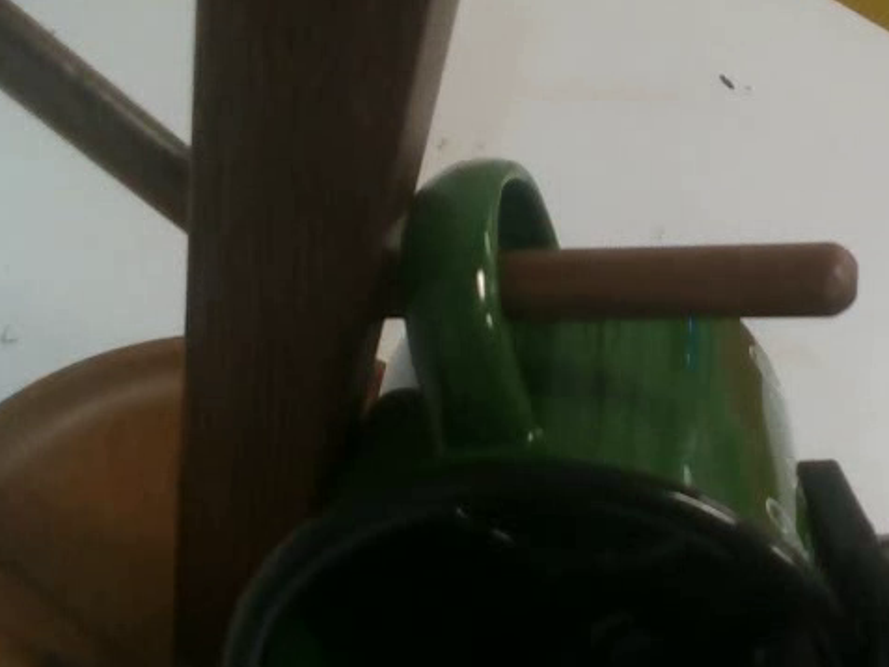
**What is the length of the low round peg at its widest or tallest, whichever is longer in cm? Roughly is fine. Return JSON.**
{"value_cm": 4}

